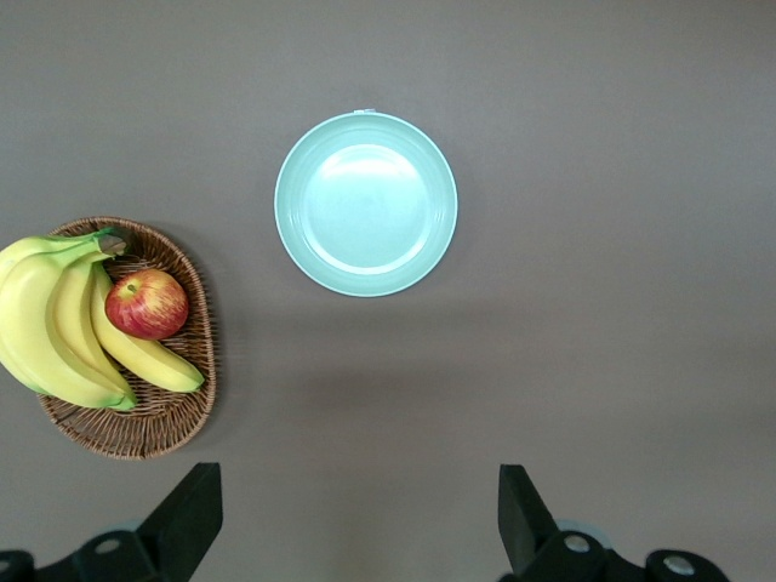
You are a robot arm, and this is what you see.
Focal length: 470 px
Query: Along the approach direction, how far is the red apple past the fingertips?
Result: 30.9 cm
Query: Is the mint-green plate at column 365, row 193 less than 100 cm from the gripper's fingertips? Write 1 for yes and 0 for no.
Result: 1
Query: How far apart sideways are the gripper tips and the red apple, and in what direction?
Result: left 23.6 cm
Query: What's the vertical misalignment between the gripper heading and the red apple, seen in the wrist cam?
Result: up 2.8 cm
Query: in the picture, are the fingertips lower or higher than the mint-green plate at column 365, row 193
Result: lower
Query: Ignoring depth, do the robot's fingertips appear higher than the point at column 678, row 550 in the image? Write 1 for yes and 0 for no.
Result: 1
